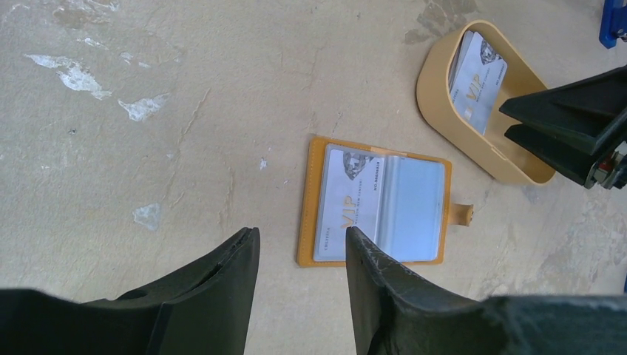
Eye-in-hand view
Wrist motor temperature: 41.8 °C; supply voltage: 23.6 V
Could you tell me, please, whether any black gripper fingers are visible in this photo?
Yes, black gripper fingers are visible.
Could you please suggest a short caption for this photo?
Robot grippers near VIP cards
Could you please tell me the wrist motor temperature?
The wrist motor temperature is 41.8 °C.
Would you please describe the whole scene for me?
A worn, greyish-beige surface holds a flat wooden tray with a VIP card and a pale blue panel in it. Near the top right, a tan open container holds another VIP card, with a black gripper reaching over it. Two more black gripper fingers come in from the bottom edge.
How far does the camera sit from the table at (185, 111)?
21.5 cm
